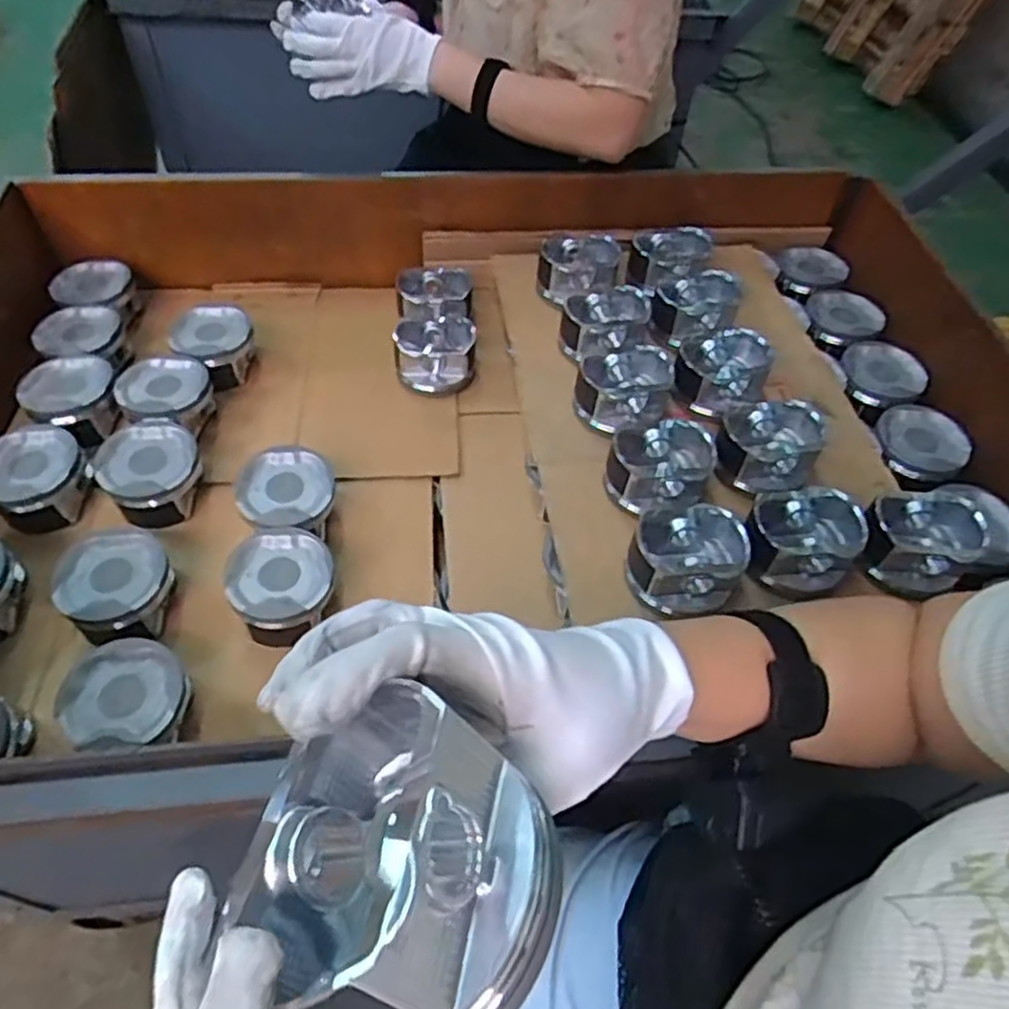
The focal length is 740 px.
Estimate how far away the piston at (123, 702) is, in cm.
58.0
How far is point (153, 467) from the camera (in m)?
0.697
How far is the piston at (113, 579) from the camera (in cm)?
64.3
